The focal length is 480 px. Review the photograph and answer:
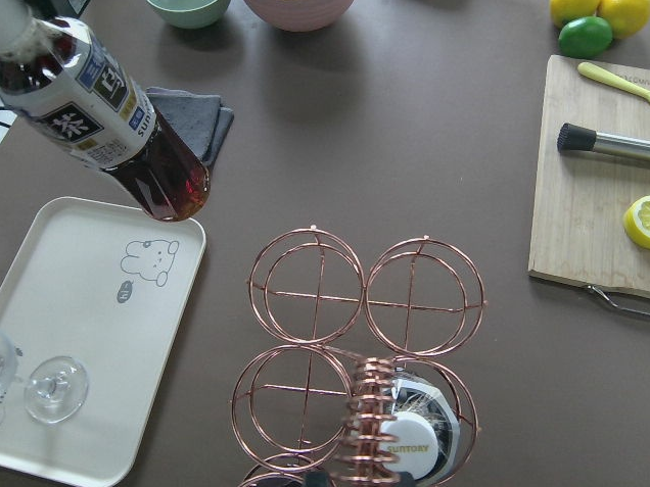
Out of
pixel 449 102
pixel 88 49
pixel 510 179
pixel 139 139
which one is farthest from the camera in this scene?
pixel 449 102

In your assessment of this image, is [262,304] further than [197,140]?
No

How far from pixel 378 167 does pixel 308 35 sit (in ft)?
0.83

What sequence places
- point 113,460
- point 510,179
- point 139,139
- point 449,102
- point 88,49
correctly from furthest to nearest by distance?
point 449,102, point 510,179, point 113,460, point 139,139, point 88,49

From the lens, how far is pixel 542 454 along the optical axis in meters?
0.46

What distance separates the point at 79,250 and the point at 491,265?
1.604 ft

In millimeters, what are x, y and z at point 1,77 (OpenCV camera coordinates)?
(-193, -99, 282)

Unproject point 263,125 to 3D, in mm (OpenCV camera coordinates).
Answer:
(-84, -160, 644)

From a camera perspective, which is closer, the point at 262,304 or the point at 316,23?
the point at 262,304

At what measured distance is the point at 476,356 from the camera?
503 mm

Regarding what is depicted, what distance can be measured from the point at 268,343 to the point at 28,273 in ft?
1.00

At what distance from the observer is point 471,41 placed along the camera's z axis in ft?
2.25

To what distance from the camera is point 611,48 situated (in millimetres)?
669

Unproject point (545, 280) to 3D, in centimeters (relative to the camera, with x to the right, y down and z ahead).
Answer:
(24.7, 4.1, 53.3)

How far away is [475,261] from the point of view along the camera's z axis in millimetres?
547

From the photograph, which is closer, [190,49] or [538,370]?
[538,370]

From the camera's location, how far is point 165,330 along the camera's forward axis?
52.9 cm

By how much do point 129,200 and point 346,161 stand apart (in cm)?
28.1

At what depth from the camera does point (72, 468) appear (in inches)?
18.71

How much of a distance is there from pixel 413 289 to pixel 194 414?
270mm

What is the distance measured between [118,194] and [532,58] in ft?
1.95

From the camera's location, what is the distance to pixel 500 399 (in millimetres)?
484

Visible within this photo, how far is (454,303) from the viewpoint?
528 millimetres
